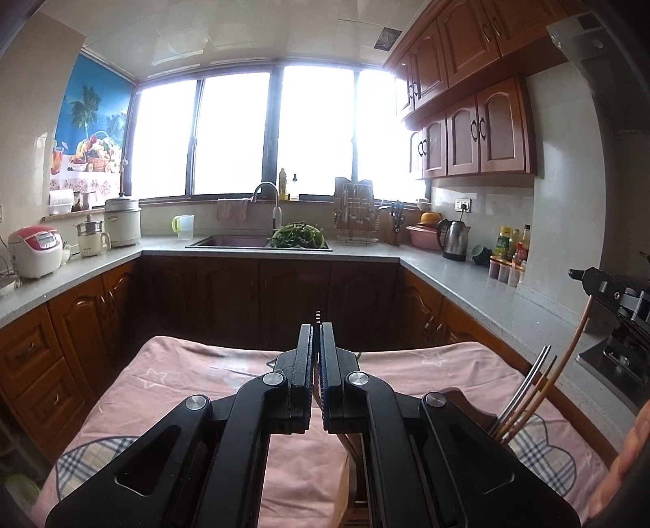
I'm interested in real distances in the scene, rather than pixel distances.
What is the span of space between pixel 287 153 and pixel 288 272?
107.9cm

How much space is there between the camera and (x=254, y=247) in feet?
4.438

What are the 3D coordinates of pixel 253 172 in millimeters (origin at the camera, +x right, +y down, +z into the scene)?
(-466, -739, 1848)

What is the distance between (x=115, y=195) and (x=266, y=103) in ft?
4.938

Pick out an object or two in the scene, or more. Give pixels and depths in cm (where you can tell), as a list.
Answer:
- kettle (454, 240): 126.8 cm
- pink cloth (195, 378): 38.9 cm
- holder (467, 406)
- rice cooker (35, 250)
- wooden utensil (572, 346)

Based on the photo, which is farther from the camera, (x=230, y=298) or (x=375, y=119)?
(x=375, y=119)

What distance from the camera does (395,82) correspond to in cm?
146.5

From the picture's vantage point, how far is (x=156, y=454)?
0.140 feet

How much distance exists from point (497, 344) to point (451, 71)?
1.185m

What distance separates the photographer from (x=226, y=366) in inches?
17.21

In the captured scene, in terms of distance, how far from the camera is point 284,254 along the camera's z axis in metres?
1.231

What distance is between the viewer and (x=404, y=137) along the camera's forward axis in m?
1.692

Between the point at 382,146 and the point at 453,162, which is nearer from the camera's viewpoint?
the point at 453,162

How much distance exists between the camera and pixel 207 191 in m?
1.861

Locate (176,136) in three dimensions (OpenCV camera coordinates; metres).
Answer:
(-1.170, -1.115, 1.705)

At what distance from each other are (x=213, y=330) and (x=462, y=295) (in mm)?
1242

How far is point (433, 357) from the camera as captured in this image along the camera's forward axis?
48.4 centimetres

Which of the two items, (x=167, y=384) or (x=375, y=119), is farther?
(x=375, y=119)
